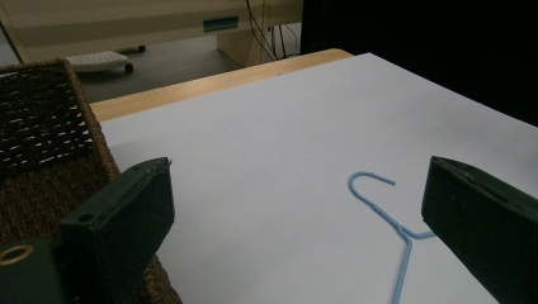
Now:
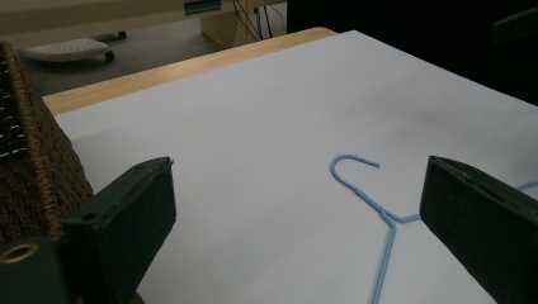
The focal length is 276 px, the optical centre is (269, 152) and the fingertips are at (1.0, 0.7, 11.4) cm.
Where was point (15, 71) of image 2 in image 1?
[78, 86]
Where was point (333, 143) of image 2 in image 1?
[349, 161]
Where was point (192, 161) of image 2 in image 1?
[216, 171]
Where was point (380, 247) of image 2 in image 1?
[397, 261]
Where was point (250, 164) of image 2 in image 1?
[271, 176]
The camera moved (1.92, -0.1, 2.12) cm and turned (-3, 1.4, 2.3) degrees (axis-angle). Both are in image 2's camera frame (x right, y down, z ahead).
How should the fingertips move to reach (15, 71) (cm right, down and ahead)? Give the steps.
Same point in image 1: (78, 86)
Lens distortion: small
With the camera's turn undone = (78, 86) rotated by (3, -1.4, -2.3) degrees = (62, 77)
Parallax in x = 62 − 15 = 47 px
Pixels from centre = 62 − 269 = -207 px
Depth = (focal length × move right − pixels from centre × move ahead) ÷ parallax = (276 × 1.92 − (-207) × 2.12) ÷ 47 = (529.92 − (-438.84)) ÷ 47 = 968.76 ÷ 47 = 20.6 cm
Right of the camera ≈ -19.1 cm
Down from the camera ≈ -6.1 cm
From the fingertips = (right, down, depth) − fingertips = (-19.1, -6.1, 20.6) − (1.0, 0.7, 11.4) = (-20.1, -6.8, 9.2) cm
Would closing now pinch that exact spot? no
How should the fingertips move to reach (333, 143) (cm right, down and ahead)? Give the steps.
Same point in image 1: (349, 161)
Lens distortion: small
With the camera's turn undone = (349, 161) rotated by (3, -1.4, -2.3) degrees = (342, 143)
Parallax in x = 342 − 333 = 9 px, too small to triangulate
Depth ≈ 35.3 cm
Right of the camera = (x − centre x) × depth ÷ focal length = (333 − 269) × 35.3 ÷ 276 = 8.2 cm
Down from the camera = (y − centre y) × depth ÷ focal length = (143 − 152) × 35.3 ÷ 276 = -1.2 cm
From the fingertips = (right, down, depth) − fingertips = (8.2, -1.2, 35.3) − (1.0, 0.7, 11.4) = (7.2, -1.9, 23.9) cm
Would closing now pinch that exact spot? no
